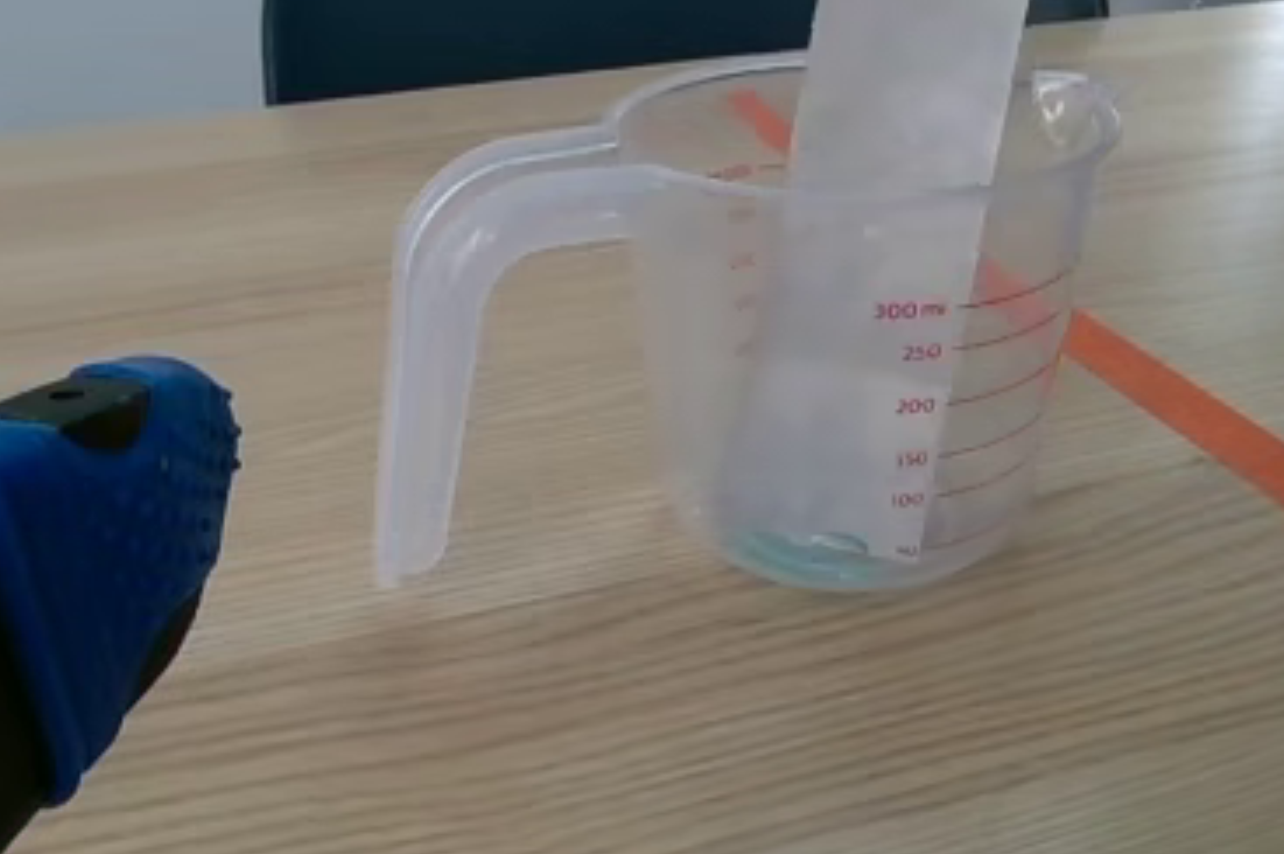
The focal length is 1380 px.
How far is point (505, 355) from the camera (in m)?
0.372
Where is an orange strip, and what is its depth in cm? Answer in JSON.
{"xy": [1261, 456], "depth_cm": 31.7}
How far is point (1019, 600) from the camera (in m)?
0.269
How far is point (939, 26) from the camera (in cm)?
27.4
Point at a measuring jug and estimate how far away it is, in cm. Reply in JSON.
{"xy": [942, 376], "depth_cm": 23.6}
